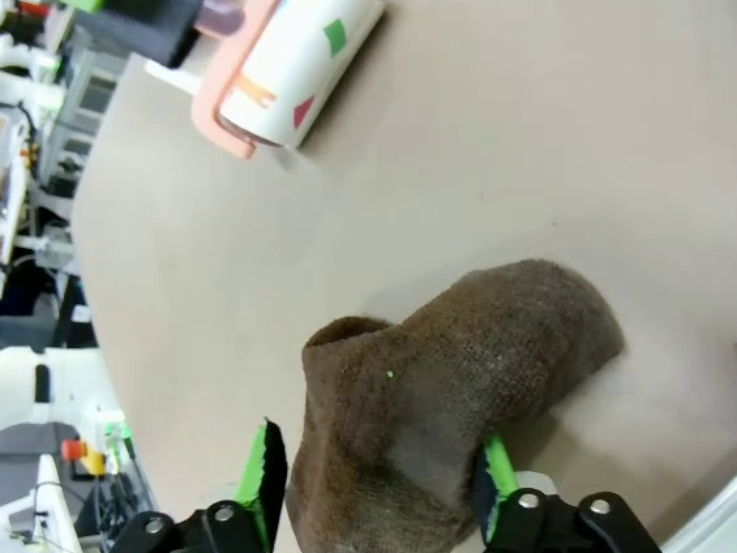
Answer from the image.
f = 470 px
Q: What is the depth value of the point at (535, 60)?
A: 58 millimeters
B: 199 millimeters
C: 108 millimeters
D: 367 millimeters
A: B: 199 millimeters
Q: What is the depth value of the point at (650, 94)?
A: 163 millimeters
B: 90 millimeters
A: A: 163 millimeters
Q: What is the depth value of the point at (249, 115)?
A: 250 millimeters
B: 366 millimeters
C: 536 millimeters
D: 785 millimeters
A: A: 250 millimeters
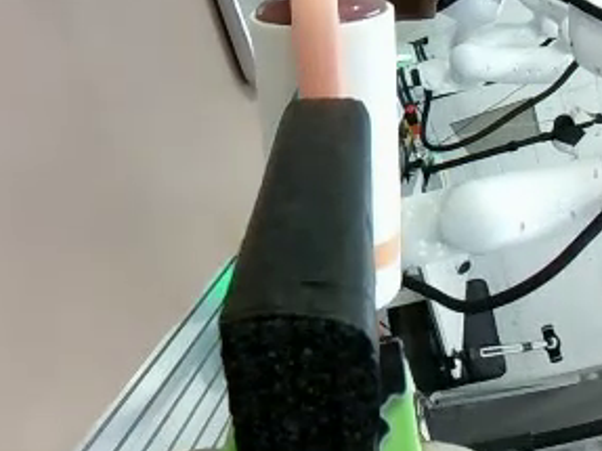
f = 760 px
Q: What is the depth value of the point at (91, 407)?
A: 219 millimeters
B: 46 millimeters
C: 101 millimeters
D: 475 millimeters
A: D: 475 millimeters
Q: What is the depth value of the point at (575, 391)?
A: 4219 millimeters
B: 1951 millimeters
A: A: 4219 millimeters
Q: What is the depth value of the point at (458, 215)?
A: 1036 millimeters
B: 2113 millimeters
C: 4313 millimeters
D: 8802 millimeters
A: A: 1036 millimeters
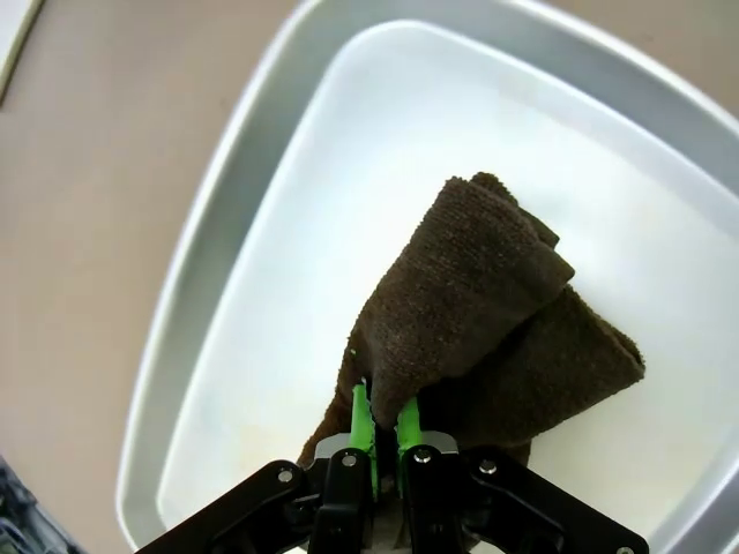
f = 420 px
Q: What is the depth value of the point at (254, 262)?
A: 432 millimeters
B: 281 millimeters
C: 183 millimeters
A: C: 183 millimeters
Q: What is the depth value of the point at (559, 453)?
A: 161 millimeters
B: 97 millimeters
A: A: 161 millimeters
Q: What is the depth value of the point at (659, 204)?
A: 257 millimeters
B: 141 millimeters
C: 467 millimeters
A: B: 141 millimeters
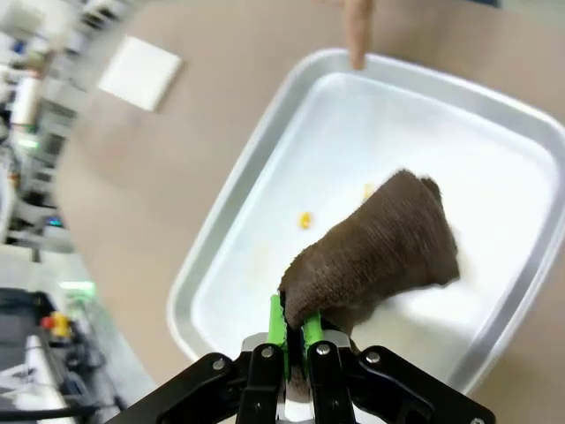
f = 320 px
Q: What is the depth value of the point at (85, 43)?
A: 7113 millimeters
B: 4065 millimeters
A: B: 4065 millimeters
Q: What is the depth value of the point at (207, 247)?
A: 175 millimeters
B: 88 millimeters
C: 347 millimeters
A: C: 347 millimeters
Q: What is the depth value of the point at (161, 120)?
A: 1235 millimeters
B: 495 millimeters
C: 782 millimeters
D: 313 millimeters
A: B: 495 millimeters
